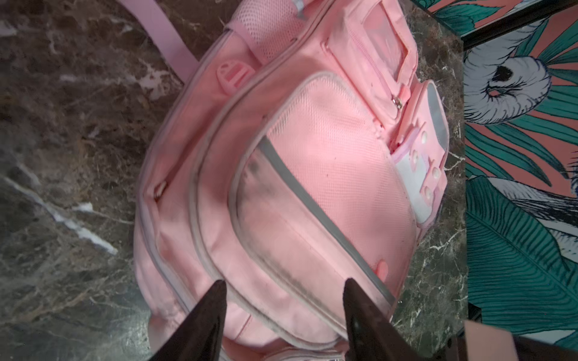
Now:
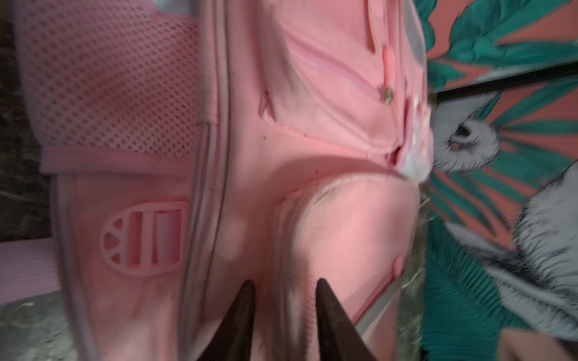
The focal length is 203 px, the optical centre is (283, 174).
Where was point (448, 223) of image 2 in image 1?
[492, 178]
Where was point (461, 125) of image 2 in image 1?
[500, 67]
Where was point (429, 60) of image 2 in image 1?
[443, 7]
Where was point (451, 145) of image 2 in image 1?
[489, 93]
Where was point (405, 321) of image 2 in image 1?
[444, 280]
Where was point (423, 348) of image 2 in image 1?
[473, 306]
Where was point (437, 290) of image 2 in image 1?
[485, 249]
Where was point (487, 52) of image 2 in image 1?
out of view
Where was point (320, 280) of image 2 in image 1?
moved
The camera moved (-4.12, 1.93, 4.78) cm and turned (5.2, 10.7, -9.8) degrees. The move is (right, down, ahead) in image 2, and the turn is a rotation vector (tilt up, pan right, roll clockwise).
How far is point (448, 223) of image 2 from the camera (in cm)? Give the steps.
In image 1: (492, 178)
Lens distortion: small
Without the rotation = (492, 178) rotated by (-5.2, -10.7, 9.8) degrees = (423, 222)
Shift in x = 423 - 448 = -25 px
Pixels from centre = 423 - 283 = 140 px
Depth = (focal length · move right - pixels from centre · move ahead) / shift = (203 · (-4.12) - 140 · 4.78) / (-25) = (-836.36 - 669.2) / (-25) = -1505.56 / (-25) = 60.2 cm
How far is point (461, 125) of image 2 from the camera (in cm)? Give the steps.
In image 1: (500, 67)
Lens distortion: small, but non-square pixels can throw off triangulation
Depth ≈ 62.0 cm
